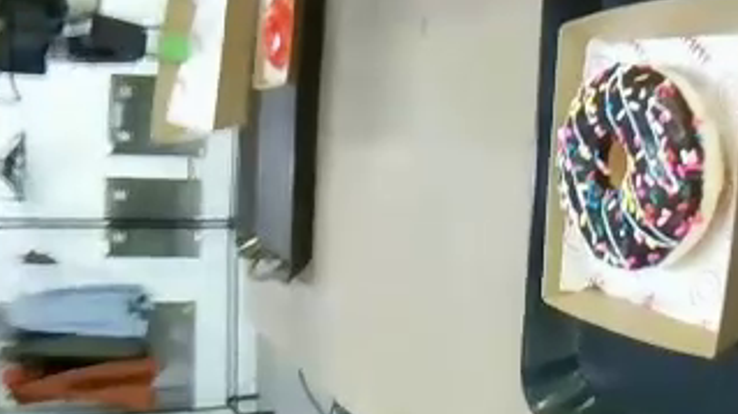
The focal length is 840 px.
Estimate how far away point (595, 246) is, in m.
0.38
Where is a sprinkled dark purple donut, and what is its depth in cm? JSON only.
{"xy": [639, 220], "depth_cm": 35.4}
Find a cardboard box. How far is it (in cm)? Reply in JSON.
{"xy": [697, 15], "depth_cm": 32.6}
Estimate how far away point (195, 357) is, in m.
4.40
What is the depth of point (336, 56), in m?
0.82
